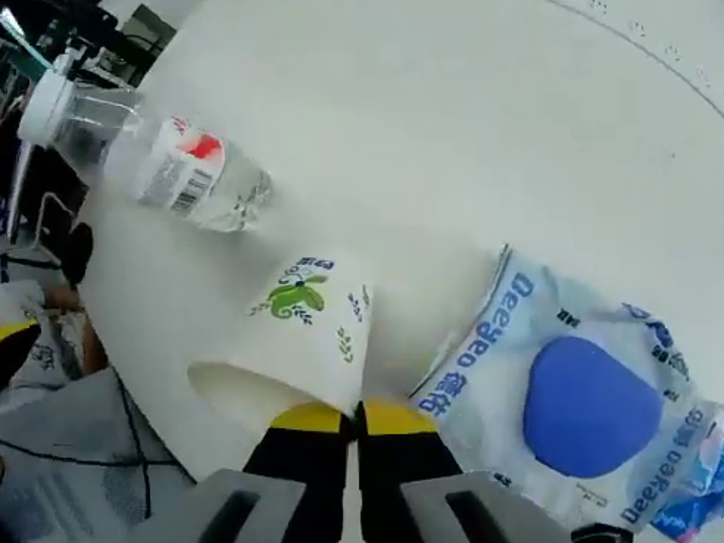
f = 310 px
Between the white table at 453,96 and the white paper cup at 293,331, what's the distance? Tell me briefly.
About 182 mm.
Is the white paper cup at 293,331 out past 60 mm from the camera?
yes
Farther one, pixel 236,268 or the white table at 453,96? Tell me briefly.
pixel 236,268
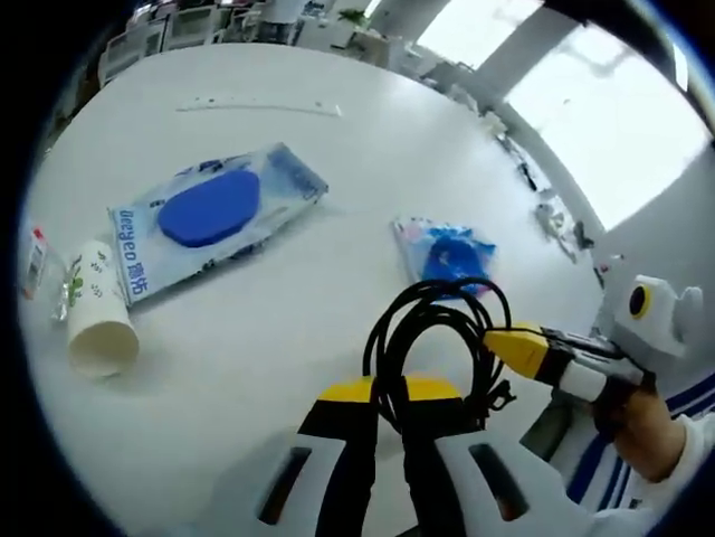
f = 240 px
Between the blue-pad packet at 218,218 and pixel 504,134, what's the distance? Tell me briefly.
About 1416 mm.
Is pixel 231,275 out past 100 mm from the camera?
yes
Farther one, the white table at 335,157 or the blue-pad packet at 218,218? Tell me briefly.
the white table
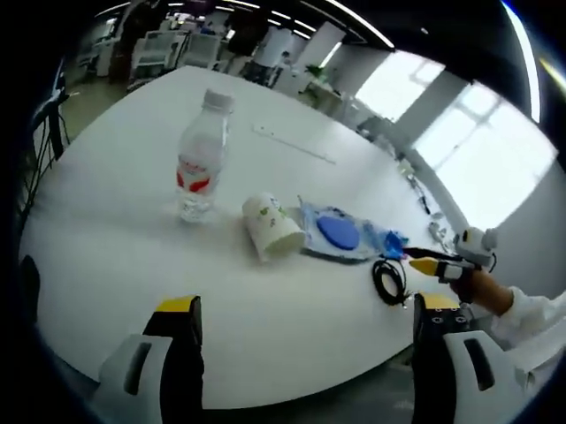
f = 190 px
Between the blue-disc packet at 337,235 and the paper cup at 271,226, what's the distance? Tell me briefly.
About 172 mm.
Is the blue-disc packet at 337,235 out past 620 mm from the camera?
no
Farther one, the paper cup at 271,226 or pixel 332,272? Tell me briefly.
pixel 332,272
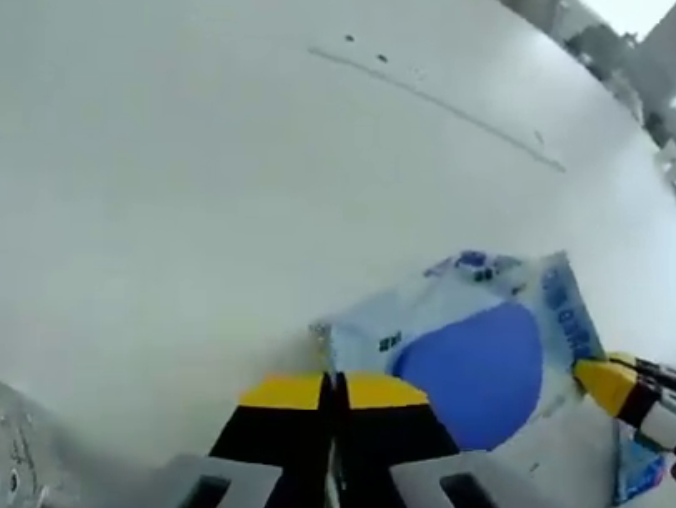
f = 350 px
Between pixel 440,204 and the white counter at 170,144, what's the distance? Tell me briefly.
About 167 mm.
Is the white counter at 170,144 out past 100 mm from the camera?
yes
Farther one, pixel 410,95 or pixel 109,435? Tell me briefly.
pixel 410,95
